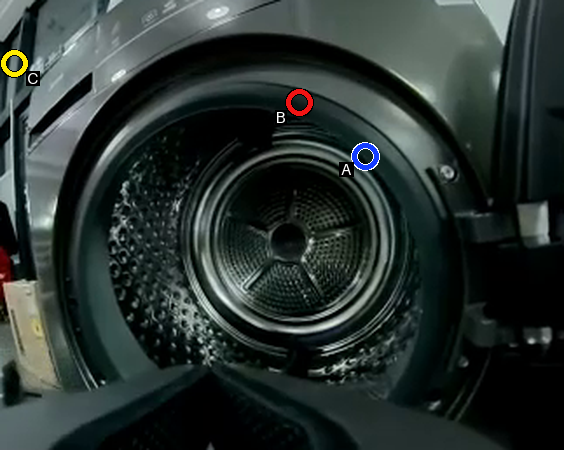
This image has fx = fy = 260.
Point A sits 8 inches from the camera.
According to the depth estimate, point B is 8 inches from the camera.
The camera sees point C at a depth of 88 inches.
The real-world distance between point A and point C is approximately 195 inches.
